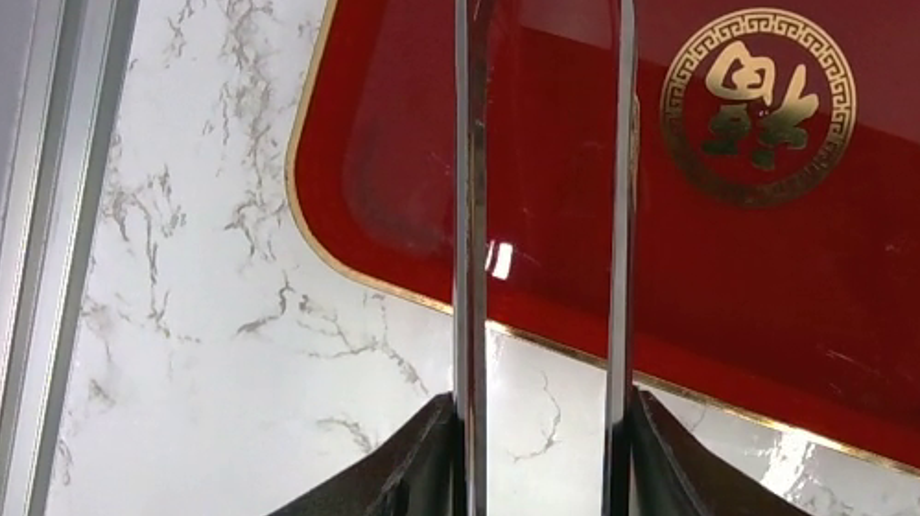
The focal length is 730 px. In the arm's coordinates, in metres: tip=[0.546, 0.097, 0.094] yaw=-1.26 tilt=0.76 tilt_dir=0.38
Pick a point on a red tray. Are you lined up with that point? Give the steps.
Red tray: pixel (871, 299)
Spot straight below the gripper: (557, 360)
Gap right in the image: about 0.092 m
Gap up in the image: about 0.016 m
Image right, in the arm's axes = (cos(yaw), sin(yaw)) = (cos(-1.26), sin(-1.26)) = (0.306, -0.952)
Image up, in the arm's axes = (-sin(yaw), cos(yaw)) = (0.952, 0.306)
Move = gap right * image right + gap up * image up = 0.092 * (0.306, -0.952) + 0.016 * (0.952, 0.306) = (0.043, -0.083) m
Goal = tip + move = (0.546, 0.097) + (0.043, -0.083) = (0.589, 0.014) m
Distance to move = sqrt(0.043^2 + (-0.083)^2) = 0.093 m
Lined up (within 0.02 m)? 0.093 >= 0.02, so no
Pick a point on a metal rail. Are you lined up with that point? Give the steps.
Metal rail: pixel (41, 188)
Spot straight below the gripper: (557, 360)
Gap right in the image: about -0.165 m
Gap up in the image: about 0.052 m
Image right, in the arm's axes = (cos(yaw), sin(yaw)) = (cos(-1.26), sin(-1.26)) = (0.306, -0.952)
Image up, in the arm's axes = (-sin(yaw), cos(yaw)) = (0.952, 0.306)
Move = gap right * image right + gap up * image up = -0.165 * (0.306, -0.952) + 0.052 * (0.952, 0.306) = (-0.001, 0.173) m
Goal = tip + move = (0.546, 0.097) + (-0.001, 0.173) = (0.545, 0.270) m
Distance to move = sqrt((-0.001)^2 + 0.173^2) = 0.173 m
Lined up (within 0.02 m)? 0.173 >= 0.02, so no
